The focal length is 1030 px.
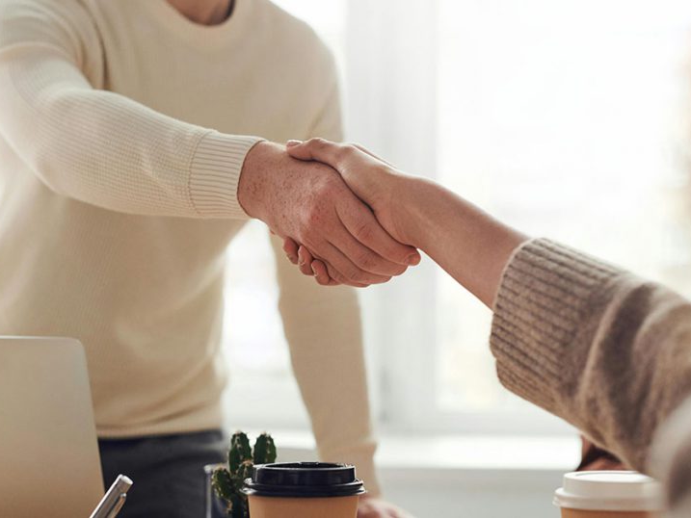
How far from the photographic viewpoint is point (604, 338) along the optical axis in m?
0.71

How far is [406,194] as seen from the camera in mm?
1187

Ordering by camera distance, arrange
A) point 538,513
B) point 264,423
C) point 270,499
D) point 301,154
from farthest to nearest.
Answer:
point 264,423, point 538,513, point 301,154, point 270,499

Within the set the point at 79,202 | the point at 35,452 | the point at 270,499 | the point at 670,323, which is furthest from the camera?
the point at 79,202

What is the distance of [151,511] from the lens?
1.56 m

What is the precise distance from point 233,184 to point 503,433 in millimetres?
1629

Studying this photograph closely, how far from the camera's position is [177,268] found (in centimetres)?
164

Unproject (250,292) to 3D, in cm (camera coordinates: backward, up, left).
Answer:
(-271, -9, 25)

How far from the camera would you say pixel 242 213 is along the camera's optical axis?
1.31 metres

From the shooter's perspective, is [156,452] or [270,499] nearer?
[270,499]

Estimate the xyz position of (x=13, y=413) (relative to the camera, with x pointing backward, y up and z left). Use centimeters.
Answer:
(-105, -16, 34)

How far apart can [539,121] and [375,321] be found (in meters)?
0.66

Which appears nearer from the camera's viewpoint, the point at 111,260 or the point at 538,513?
the point at 111,260

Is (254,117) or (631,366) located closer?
(631,366)

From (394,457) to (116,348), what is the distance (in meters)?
0.98

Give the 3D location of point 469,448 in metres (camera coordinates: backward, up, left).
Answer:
(-2.54, -0.46, -0.30)

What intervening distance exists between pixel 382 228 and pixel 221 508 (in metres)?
0.39

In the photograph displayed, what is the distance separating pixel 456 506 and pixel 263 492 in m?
1.60

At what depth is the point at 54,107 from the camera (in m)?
1.35

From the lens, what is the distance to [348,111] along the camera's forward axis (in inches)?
107

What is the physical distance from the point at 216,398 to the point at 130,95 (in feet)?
1.73

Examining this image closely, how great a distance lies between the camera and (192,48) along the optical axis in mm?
1705

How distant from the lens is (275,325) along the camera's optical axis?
272cm
